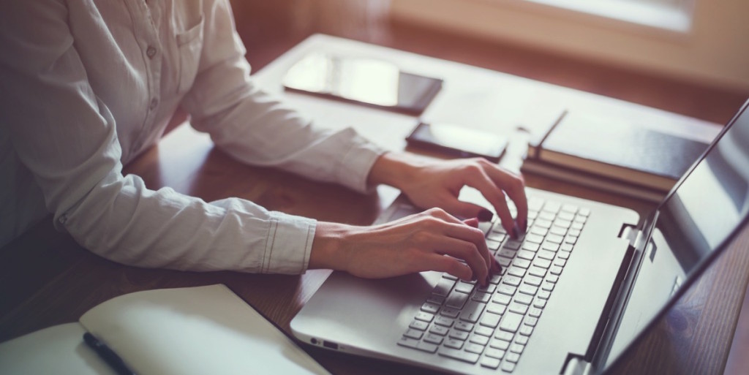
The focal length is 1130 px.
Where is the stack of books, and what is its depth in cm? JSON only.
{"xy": [613, 155], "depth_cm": 134.5}
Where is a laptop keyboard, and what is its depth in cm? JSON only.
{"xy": [505, 294], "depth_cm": 111.8}
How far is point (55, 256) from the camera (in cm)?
115.2
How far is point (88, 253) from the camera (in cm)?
115.3
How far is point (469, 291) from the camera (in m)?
1.115
